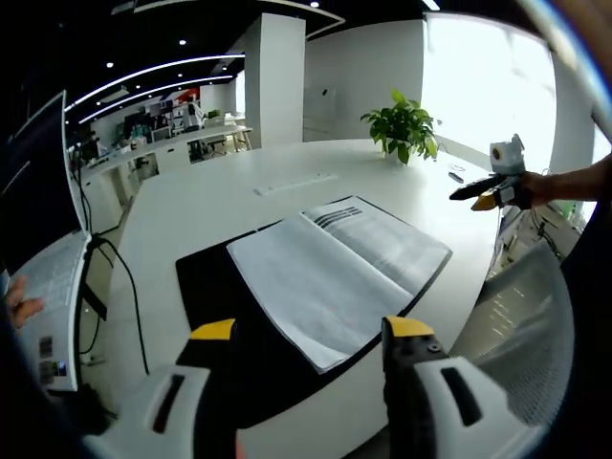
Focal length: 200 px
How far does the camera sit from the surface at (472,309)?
about 24.2 centimetres
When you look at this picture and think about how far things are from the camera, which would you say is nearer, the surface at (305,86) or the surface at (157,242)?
the surface at (157,242)
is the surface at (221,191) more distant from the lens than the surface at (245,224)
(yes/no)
yes
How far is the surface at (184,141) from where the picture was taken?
about 179.4 centimetres
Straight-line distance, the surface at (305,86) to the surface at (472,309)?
about 421.3 centimetres
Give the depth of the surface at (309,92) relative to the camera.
about 314.7 centimetres
